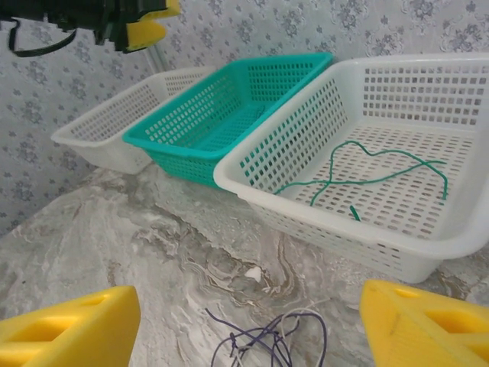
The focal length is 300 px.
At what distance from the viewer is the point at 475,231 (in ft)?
0.648

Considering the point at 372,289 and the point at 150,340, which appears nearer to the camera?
the point at 372,289

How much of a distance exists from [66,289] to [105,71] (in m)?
0.559

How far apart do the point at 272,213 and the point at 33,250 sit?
447 millimetres

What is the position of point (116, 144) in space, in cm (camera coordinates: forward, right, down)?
(53.9, -23.4, -7.2)

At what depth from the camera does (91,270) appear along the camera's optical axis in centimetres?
43.3

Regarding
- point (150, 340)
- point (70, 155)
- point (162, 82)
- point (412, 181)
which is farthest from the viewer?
point (162, 82)

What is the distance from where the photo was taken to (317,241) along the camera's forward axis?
1.087 ft

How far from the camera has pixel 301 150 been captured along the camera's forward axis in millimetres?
445

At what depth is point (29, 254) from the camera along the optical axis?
506 millimetres

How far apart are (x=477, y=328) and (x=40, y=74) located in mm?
808

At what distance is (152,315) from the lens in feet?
1.126

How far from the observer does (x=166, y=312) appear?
1.124 ft

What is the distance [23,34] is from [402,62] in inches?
28.46

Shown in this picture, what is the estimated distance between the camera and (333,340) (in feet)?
0.884

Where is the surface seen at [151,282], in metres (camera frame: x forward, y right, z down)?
(0.384, -0.121, 0.127)

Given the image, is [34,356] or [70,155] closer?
[34,356]
